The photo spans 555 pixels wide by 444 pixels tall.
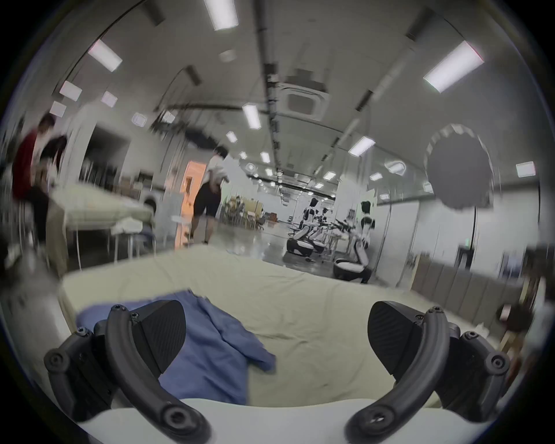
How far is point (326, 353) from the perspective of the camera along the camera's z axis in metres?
0.373

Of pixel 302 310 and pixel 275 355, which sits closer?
pixel 275 355

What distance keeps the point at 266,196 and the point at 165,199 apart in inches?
219.98

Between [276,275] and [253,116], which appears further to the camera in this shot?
[253,116]

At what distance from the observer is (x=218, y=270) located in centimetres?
89.8

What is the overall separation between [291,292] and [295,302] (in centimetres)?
9.8

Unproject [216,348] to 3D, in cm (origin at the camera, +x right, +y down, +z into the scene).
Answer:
(-15.1, 30.7, 30.6)

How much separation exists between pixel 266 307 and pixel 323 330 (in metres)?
0.243

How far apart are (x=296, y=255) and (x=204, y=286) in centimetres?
372.0

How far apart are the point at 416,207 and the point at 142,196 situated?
16.555 feet

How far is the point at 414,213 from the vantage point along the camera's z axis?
2.492m

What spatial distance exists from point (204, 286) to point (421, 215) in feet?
11.285

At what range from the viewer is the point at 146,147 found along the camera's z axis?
194.04 inches

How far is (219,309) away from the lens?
0.480 meters

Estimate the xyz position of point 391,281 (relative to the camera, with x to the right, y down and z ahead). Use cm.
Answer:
(245.3, 128.3, 285.5)

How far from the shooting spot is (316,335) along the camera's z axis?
0.466m

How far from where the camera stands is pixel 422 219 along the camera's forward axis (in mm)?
2246

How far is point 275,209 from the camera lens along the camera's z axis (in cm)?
765.7

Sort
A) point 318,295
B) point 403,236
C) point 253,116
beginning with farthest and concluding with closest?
1. point 253,116
2. point 403,236
3. point 318,295

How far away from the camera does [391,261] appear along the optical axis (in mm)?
3054

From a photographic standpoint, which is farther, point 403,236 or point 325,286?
point 403,236

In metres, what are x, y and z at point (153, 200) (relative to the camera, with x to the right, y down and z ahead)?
(-2.064, -0.369, 2.208)

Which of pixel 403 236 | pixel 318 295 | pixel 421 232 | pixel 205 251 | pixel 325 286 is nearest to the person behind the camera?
pixel 318 295
